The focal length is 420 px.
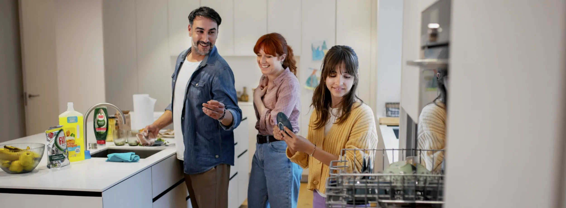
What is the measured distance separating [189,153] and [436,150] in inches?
60.7

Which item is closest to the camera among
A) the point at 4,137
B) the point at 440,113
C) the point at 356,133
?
the point at 440,113

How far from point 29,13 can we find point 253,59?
2.44 meters

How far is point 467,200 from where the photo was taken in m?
0.58

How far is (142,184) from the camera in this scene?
1.93m

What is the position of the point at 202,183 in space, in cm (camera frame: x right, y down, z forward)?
(-43, 43, 222)

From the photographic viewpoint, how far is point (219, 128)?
2.22 meters

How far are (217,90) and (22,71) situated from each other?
3.45m

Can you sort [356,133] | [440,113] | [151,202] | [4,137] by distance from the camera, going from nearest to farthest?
1. [440,113]
2. [356,133]
3. [151,202]
4. [4,137]

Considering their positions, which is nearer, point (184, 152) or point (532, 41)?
point (532, 41)

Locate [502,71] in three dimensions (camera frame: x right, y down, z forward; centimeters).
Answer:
(25, -4, 48)

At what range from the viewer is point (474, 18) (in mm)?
550

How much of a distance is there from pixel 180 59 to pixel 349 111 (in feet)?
3.87

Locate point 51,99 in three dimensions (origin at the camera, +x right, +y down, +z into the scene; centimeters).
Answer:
(-260, -5, 469)

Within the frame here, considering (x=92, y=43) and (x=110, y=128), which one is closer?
(x=110, y=128)

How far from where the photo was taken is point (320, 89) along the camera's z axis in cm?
168

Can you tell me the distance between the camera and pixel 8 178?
68.0 inches

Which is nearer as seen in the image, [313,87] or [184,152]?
[184,152]

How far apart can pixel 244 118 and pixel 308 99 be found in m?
1.12

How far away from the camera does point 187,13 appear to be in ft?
15.0

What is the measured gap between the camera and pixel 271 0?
4363 mm

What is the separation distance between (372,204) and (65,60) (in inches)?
163

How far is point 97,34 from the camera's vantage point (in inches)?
185
